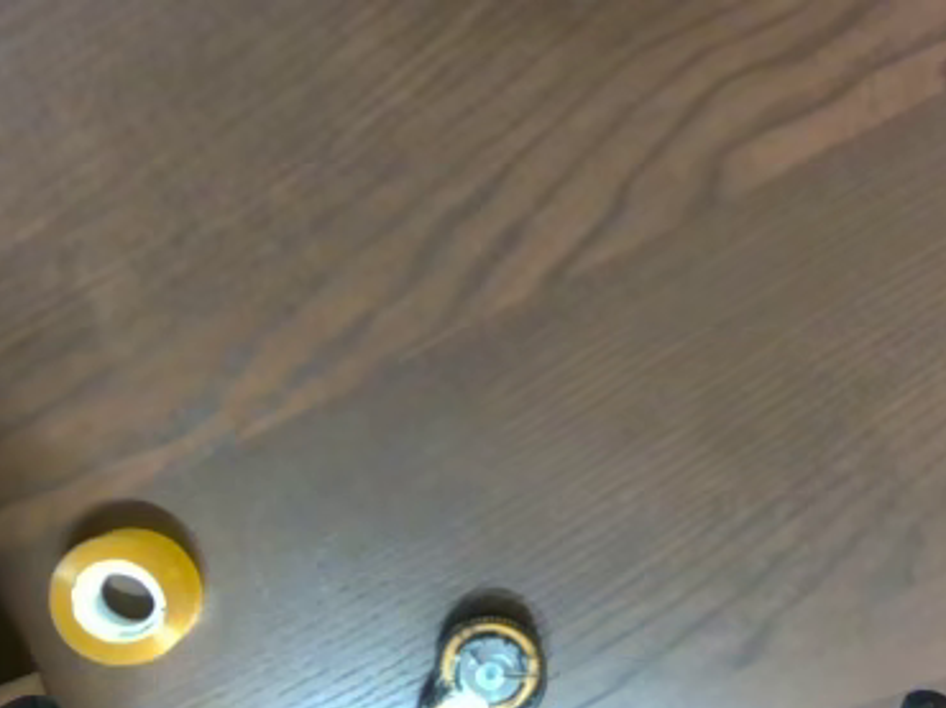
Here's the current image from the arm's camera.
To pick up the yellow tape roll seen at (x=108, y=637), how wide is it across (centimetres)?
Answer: 6.0 centimetres
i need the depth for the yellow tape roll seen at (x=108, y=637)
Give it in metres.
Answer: 0.335 metres
